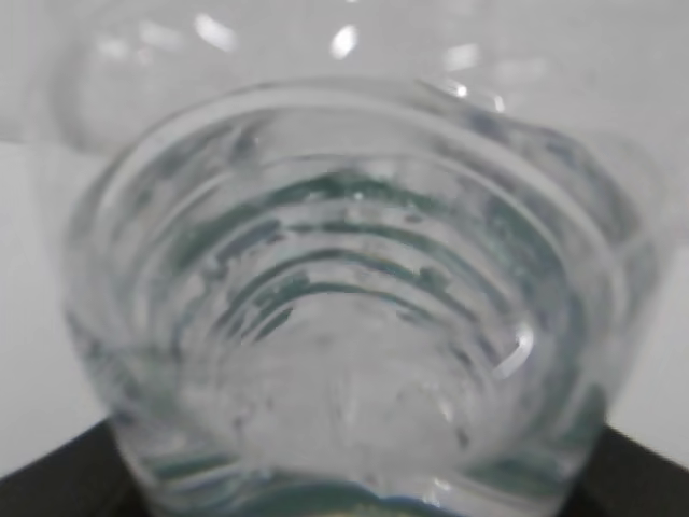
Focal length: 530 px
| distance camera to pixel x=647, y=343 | 238 millimeters |
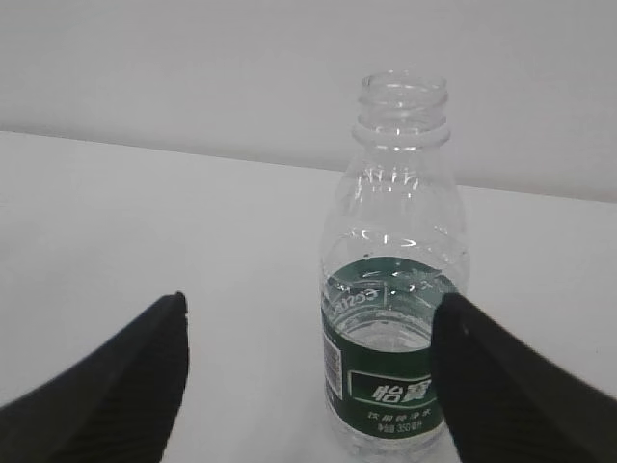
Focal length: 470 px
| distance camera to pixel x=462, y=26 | 396 millimeters |
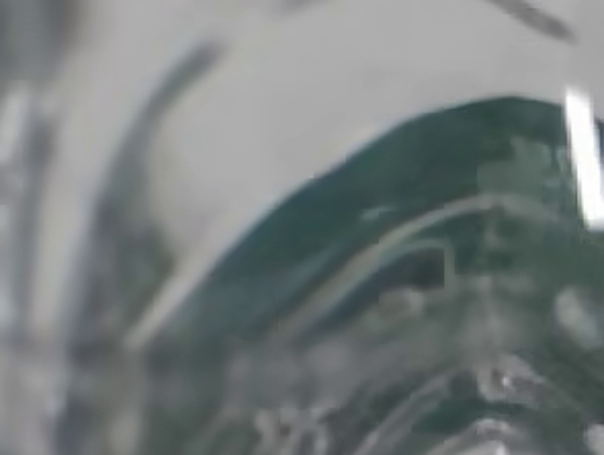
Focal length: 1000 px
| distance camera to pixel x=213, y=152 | 298 millimeters |
